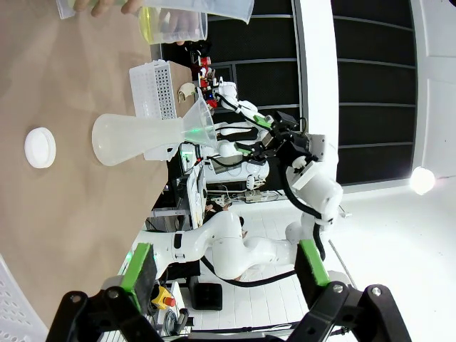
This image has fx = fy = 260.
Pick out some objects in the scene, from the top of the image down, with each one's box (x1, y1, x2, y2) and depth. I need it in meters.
- white plastic basket: [130, 60, 179, 161]; 0.635 m
- clear plastic funnel: [92, 114, 185, 166]; 0.432 m
- white round lid: [24, 128, 56, 168]; 0.268 m
- round ceiling lamp: [410, 167, 436, 195]; 2.662 m

